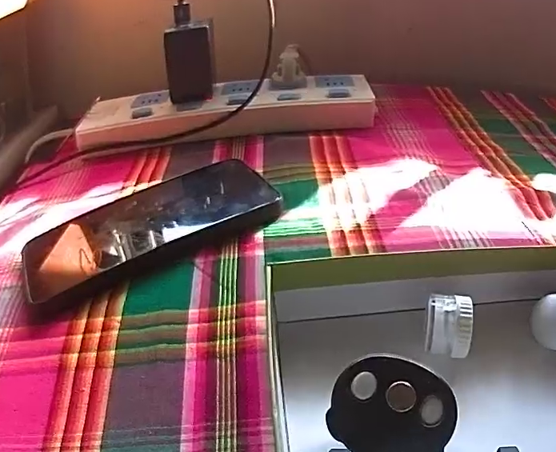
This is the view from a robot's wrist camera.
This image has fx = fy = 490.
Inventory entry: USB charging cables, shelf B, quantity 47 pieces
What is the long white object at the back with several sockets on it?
A power strip.
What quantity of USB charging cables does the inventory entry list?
47 pieces
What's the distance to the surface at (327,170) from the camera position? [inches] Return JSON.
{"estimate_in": 13.6}
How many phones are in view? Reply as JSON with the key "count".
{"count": 1}
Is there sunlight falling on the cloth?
Yes, bright patches of sunlight fall on the cloth.
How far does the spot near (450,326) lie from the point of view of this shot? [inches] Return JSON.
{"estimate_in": 7.4}
